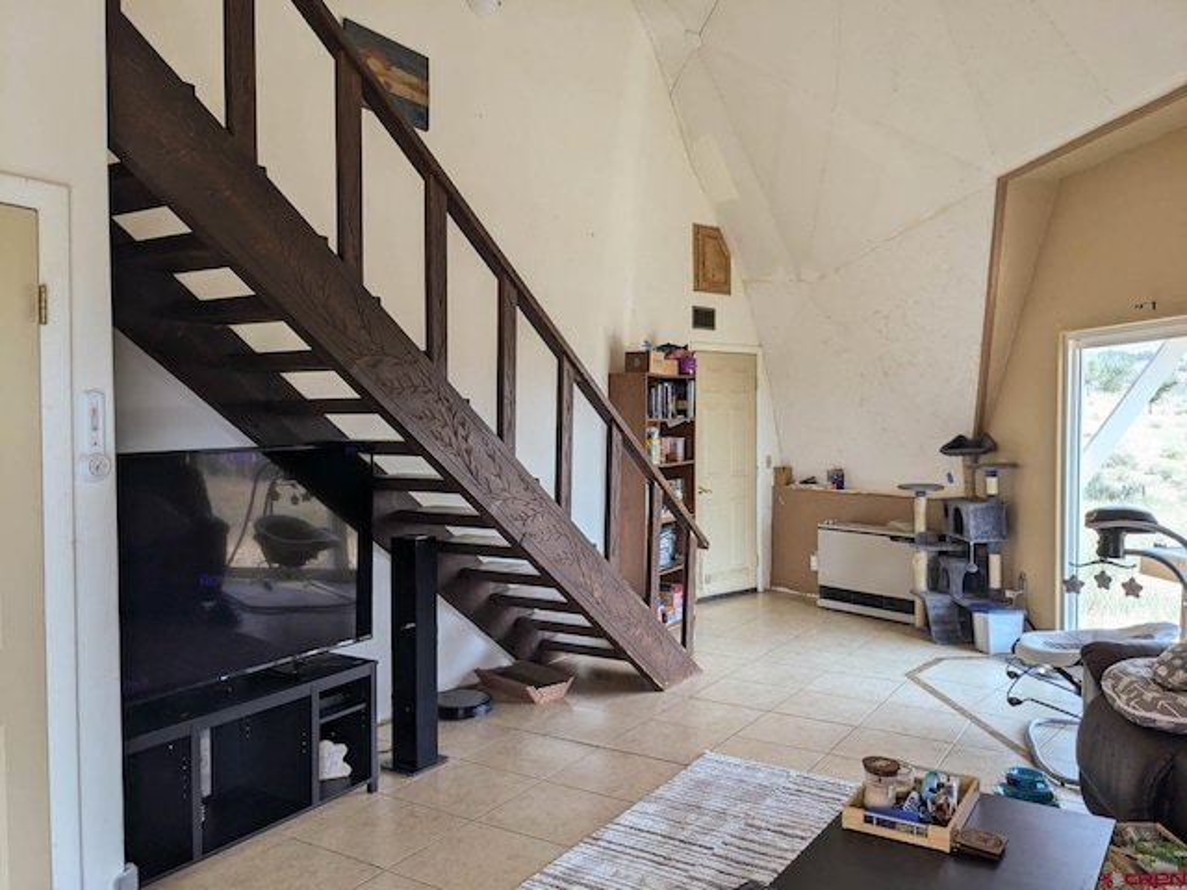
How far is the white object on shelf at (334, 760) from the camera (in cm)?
332.6
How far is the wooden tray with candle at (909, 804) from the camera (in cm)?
229.1
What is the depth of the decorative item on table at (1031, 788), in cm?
295.5
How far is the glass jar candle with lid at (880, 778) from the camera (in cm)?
231.4
